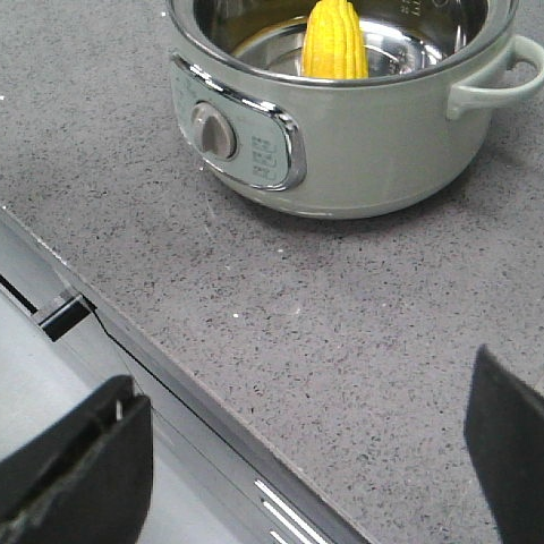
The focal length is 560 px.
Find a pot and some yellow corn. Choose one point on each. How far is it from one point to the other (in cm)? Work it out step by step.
Pot: pixel (355, 160), depth ≈ 35.5 cm
Yellow corn: pixel (334, 40), depth ≈ 40.9 cm
Gap across the image ≈ 9.7 cm
Depth gap = 40.9 - 35.5 = 5.4 cm
Total distance = √(gap across the image² + depth gap²) = √(9.7² + 5.4²) = 11.1 cm
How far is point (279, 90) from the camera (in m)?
0.326
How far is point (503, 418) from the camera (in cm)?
9.6
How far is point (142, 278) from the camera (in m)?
0.402
